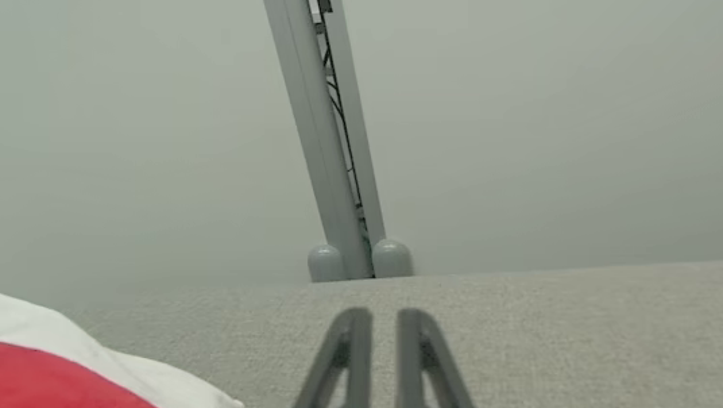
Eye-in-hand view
the point at (656, 358) depth = 26.2 centimeters
the point at (139, 111) camera depth = 65.3 centimeters
the point at (201, 220) depth (from camera) = 69.6 centimeters
direct distance the point at (139, 111)–the point at (551, 185) = 39.4 centimeters
deeper of the point at (551, 185) and the point at (213, 301) = the point at (551, 185)
distance the point at (656, 358) to the point at (213, 301) = 25.5 centimeters
camera range to the point at (460, 247) = 65.3 centimeters
